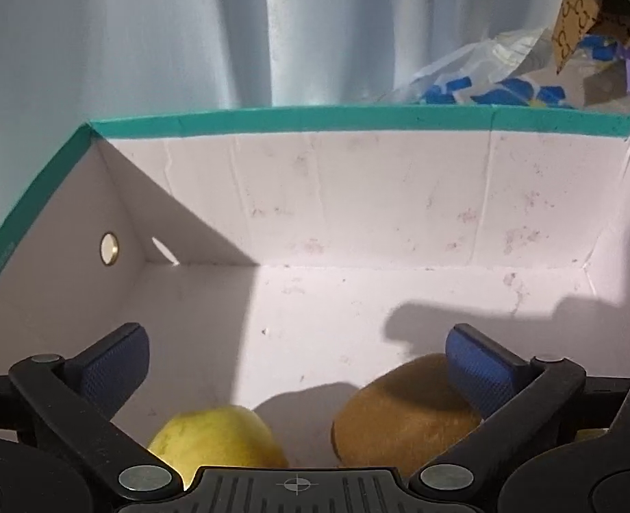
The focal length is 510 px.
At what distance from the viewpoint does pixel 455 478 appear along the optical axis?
65 millimetres

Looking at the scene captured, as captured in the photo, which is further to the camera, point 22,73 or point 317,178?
point 22,73

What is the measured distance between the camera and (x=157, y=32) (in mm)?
317

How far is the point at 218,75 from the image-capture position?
1.181 feet

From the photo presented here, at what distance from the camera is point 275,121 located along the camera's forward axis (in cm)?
23.5

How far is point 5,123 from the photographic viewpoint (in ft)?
0.958

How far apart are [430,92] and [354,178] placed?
222mm

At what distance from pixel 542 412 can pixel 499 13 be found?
1.534 feet

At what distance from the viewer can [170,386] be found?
257 mm

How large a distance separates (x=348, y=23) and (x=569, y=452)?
0.369m

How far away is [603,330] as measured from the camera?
0.830 ft

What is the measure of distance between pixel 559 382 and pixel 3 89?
33.9 centimetres

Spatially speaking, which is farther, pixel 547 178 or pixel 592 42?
pixel 592 42

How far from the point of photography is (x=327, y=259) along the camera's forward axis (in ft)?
0.986

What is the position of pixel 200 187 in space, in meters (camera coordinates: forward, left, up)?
(0.268, 0.061, 0.036)

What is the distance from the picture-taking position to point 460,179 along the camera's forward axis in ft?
0.813

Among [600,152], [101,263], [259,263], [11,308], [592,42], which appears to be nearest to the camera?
[11,308]

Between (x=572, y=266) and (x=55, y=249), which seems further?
(x=572, y=266)

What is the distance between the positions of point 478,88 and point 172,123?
0.305 metres

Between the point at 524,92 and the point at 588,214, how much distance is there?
21.7 cm

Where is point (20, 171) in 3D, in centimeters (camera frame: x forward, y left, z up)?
(31.8, 21.0, 5.7)

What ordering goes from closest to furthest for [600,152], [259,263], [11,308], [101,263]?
1. [11,308]
2. [600,152]
3. [101,263]
4. [259,263]

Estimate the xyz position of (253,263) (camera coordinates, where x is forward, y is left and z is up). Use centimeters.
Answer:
(30.9, 3.7, -0.4)
